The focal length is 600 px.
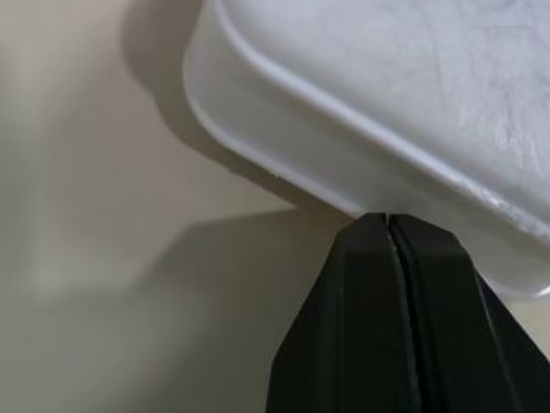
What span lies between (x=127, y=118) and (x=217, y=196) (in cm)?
2.0

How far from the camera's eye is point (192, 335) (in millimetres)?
92

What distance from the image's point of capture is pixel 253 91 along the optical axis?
8.6 centimetres

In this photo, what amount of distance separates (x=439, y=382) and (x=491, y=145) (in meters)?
0.04

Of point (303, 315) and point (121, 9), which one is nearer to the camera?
point (303, 315)

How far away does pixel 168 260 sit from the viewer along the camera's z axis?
3.78 inches

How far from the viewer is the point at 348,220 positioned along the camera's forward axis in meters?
0.10

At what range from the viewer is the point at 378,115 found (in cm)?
8.0

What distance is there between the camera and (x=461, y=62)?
86 mm

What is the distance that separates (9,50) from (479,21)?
0.07 meters

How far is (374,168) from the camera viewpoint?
0.09 metres

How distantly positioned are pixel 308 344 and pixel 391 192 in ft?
0.10

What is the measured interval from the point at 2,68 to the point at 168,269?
41 millimetres

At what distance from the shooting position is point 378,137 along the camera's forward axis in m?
0.08

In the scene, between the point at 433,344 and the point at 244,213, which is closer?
the point at 433,344

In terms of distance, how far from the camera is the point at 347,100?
8.1cm

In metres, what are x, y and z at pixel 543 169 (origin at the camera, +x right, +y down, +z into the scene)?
(0.041, -0.006, 0.086)

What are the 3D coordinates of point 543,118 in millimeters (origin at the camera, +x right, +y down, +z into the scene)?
(41, -14, 88)

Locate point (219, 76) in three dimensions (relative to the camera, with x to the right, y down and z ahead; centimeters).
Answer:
(-0.8, -1.9, 8.9)

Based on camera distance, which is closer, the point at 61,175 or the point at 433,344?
the point at 433,344

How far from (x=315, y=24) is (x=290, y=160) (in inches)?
0.91
